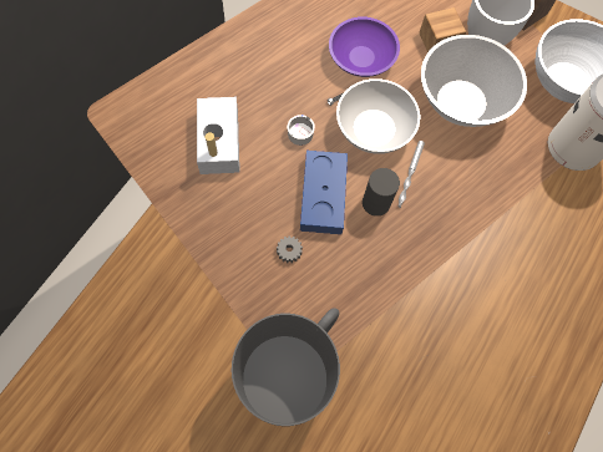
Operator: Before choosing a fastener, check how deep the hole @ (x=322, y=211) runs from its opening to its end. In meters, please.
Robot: 0.004 metres.
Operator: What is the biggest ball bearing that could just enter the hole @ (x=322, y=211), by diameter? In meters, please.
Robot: 0.025 metres.
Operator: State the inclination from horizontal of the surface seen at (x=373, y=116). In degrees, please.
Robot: 1°.
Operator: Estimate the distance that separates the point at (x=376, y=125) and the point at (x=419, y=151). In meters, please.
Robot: 0.062 metres.
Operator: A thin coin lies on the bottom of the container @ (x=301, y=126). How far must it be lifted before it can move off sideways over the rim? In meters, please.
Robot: 0.015 metres.
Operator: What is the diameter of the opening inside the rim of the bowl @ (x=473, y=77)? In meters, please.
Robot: 0.117 metres.
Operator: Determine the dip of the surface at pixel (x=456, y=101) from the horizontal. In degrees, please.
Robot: 0°.
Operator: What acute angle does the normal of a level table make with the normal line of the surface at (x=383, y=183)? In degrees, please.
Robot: 0°.
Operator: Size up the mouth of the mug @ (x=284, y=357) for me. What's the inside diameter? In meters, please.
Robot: 0.096 metres.
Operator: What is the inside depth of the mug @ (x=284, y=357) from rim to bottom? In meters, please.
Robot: 0.092 metres.
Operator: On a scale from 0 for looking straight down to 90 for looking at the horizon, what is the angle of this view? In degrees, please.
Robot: 20°.
